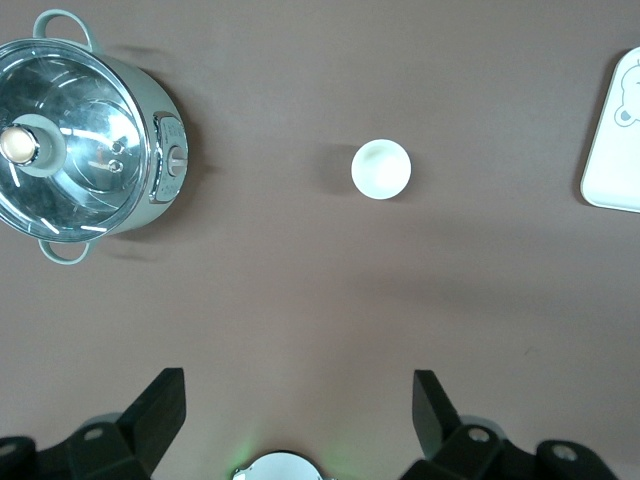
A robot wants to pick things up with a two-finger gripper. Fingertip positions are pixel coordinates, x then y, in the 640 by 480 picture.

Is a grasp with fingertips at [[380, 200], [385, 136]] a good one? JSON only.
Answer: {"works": true}

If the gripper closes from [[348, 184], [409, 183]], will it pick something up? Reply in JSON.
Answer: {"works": true}

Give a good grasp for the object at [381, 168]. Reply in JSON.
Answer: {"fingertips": [[368, 200], [389, 137]]}

